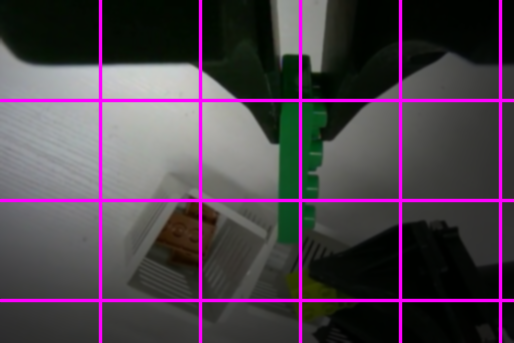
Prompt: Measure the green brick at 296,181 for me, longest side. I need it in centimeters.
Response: ~6.8 centimeters

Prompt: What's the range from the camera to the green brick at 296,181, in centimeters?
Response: ~13.0 centimeters

